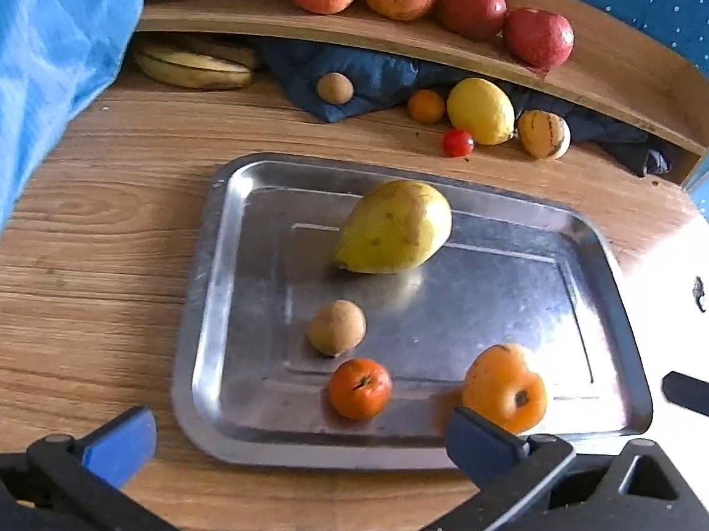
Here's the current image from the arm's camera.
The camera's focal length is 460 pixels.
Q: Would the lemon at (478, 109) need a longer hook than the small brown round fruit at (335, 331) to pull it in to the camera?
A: yes
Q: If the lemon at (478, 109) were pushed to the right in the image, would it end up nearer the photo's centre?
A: no
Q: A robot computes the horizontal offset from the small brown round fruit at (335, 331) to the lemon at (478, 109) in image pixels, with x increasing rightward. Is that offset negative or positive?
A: positive
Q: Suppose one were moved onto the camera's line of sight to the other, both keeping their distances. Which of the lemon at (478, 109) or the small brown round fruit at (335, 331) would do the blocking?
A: the small brown round fruit
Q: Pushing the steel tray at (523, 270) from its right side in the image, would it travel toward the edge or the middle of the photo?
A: the middle
